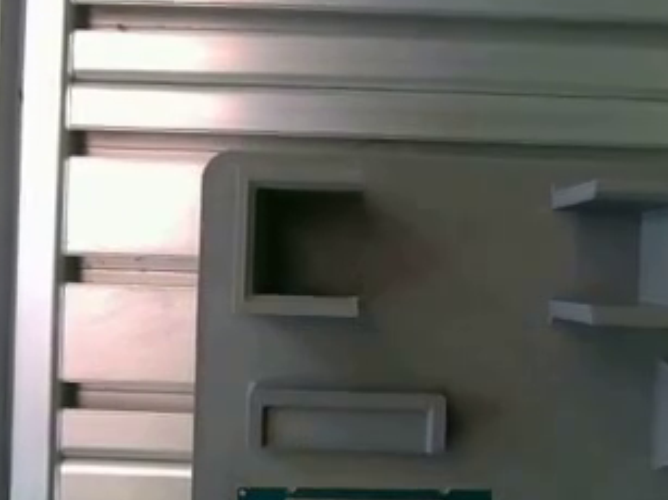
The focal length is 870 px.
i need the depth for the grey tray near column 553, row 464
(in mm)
Looks like 267 millimeters.
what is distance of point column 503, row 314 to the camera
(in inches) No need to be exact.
It's about 10 inches away.
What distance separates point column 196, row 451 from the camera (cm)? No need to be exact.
That's 26 centimeters.
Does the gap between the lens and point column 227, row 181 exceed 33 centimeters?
No.
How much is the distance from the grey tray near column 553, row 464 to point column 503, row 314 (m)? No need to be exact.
~0.05 meters
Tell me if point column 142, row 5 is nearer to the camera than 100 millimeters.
No.
